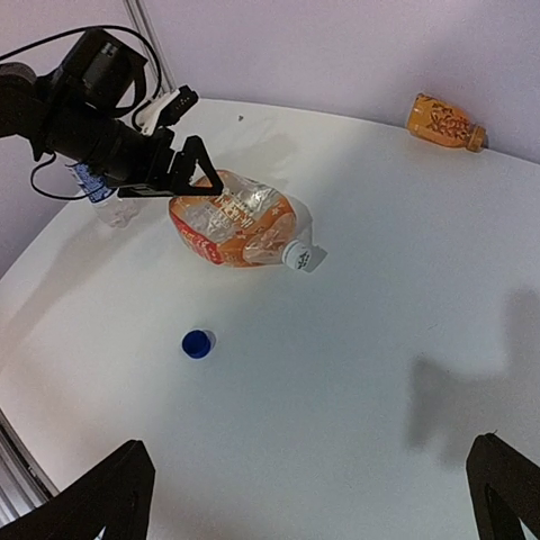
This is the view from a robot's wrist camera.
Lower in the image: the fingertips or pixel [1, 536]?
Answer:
pixel [1, 536]
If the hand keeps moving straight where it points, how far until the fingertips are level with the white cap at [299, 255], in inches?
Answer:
12.5 inches
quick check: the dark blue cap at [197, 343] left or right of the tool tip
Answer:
left
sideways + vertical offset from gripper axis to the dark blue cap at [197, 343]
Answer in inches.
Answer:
left by 4.7 inches, down by 6.2 inches
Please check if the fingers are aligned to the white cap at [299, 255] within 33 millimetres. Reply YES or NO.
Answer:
NO
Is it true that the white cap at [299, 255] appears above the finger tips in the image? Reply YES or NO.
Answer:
YES
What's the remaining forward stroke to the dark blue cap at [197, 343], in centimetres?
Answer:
27.4 centimetres
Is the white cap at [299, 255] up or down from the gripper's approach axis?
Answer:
down
